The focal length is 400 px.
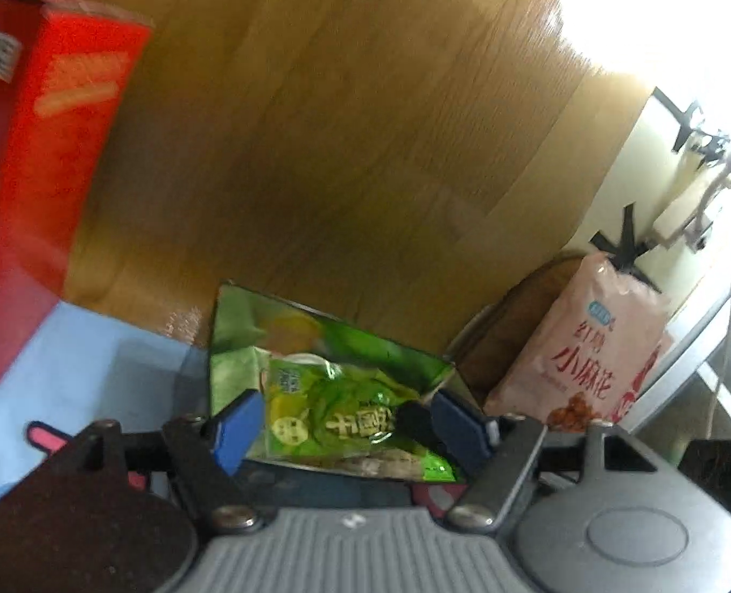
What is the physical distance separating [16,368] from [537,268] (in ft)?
1.363

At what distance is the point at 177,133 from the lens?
0.220 metres

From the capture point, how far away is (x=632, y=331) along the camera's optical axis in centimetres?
36.4

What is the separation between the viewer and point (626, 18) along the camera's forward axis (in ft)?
0.732

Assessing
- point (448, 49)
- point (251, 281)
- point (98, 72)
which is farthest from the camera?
point (251, 281)

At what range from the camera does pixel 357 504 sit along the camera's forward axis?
168 millimetres

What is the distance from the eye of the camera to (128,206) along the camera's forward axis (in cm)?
24.0

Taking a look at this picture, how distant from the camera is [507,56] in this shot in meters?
0.226

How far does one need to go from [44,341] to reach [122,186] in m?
0.117

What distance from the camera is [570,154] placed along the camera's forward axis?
0.278 m

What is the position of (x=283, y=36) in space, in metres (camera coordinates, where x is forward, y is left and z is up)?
(0.198, 0.047, 0.155)

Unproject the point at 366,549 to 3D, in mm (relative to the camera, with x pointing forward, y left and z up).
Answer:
(52, 0, -38)

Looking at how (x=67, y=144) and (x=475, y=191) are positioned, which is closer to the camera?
(x=67, y=144)

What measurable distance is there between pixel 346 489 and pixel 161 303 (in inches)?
7.94

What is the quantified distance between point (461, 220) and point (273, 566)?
285mm

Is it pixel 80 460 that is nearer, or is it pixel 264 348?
pixel 80 460

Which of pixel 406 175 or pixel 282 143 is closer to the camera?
pixel 282 143

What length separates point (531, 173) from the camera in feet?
0.923

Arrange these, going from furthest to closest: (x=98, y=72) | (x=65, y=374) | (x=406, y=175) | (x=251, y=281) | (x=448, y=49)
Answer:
(x=251, y=281)
(x=406, y=175)
(x=448, y=49)
(x=65, y=374)
(x=98, y=72)

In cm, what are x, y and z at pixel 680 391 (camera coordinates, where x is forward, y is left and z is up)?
(52.6, -55.3, -16.1)

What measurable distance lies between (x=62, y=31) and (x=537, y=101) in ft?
0.938

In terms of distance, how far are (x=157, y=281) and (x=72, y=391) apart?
113 millimetres

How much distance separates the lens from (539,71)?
23.6 cm
